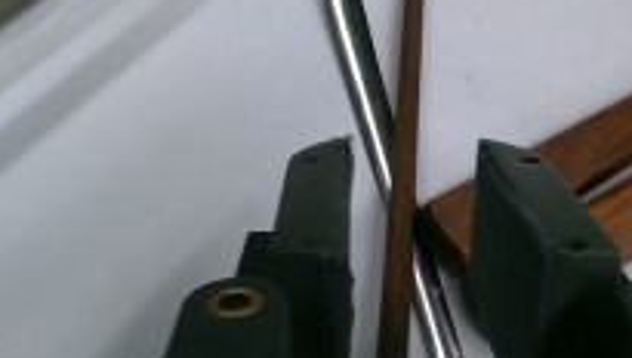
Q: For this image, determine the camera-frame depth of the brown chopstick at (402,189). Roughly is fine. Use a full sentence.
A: The distance between the lens and the brown chopstick at (402,189) is 15 cm.
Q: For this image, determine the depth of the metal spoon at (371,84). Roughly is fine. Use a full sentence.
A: The distance between the lens and the metal spoon at (371,84) is 17 cm.
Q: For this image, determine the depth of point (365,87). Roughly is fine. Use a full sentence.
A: The distance between the lens and point (365,87) is 17 cm.
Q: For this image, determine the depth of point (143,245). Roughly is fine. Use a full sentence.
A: The distance between the lens and point (143,245) is 15 cm.
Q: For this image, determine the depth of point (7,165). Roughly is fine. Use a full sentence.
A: The distance between the lens and point (7,165) is 15 cm.
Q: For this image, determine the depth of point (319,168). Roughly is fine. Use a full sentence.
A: The distance between the lens and point (319,168) is 9 cm.
